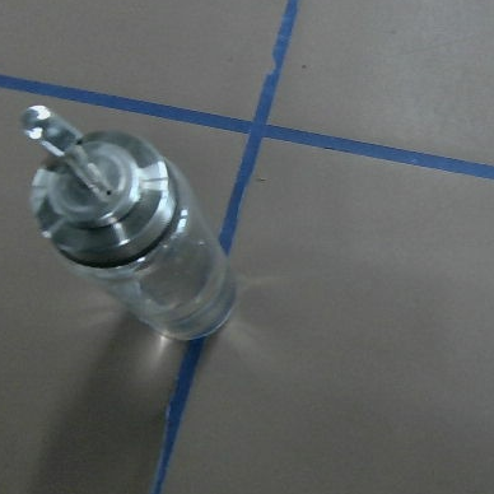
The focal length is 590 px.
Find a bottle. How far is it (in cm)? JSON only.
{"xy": [116, 208], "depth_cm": 22.2}
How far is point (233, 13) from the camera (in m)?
0.453
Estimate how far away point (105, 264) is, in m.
0.233
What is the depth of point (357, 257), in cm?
39.1
